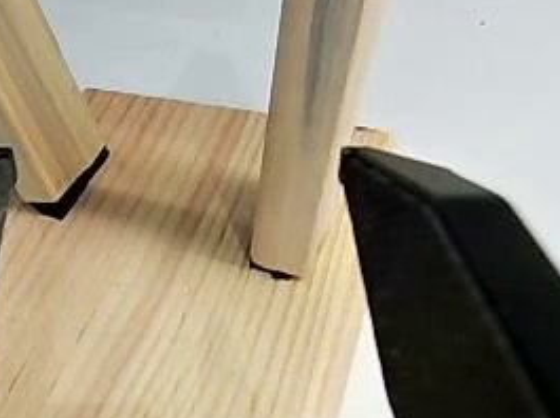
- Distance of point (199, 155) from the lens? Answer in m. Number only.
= 0.236
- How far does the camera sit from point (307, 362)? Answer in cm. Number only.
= 18.5
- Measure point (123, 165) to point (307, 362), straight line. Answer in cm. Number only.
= 10.3
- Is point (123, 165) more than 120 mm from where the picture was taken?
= Yes
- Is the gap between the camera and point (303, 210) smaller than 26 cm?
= Yes
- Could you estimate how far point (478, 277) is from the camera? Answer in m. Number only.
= 0.069
